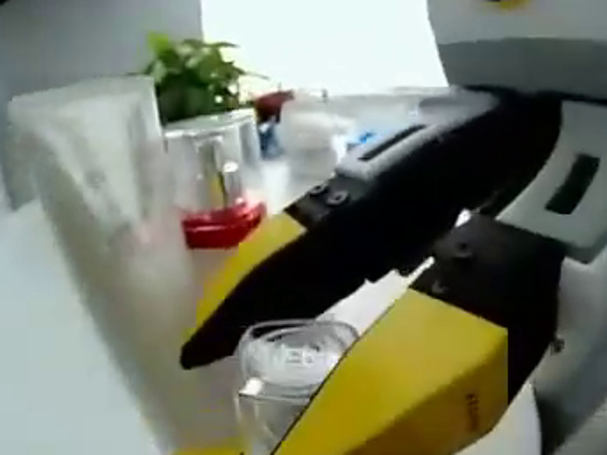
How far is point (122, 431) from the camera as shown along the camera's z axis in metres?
0.188

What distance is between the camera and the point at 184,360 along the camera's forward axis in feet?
0.299

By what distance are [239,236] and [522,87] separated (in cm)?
11.6

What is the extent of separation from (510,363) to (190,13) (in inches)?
104.15

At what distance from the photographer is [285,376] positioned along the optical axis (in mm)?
83

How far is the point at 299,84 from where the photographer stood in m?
2.271

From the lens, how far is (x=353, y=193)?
0.102 metres

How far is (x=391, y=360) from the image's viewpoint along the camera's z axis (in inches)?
2.12

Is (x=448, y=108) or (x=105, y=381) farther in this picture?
(x=105, y=381)

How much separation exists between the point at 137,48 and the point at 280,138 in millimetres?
2134

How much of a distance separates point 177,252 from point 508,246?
102 mm

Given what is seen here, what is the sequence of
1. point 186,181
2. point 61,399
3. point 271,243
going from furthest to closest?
point 61,399, point 186,181, point 271,243

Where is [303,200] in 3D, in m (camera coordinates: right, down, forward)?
(0.000, -0.008, 0.109)

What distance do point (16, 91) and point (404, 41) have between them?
9.565 feet

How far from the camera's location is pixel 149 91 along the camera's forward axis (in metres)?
0.118

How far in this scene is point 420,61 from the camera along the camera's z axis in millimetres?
2106

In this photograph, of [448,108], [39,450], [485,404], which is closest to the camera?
[485,404]

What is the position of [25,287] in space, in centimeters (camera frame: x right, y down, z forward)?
(-37.2, 6.6, 39.7)

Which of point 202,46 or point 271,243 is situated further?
point 202,46

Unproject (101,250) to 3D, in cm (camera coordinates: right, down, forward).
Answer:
(-5.5, 0.5, 9.1)

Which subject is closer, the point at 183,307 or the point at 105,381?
the point at 183,307

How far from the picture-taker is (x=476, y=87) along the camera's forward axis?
0.118m

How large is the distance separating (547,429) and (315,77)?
2.342 metres
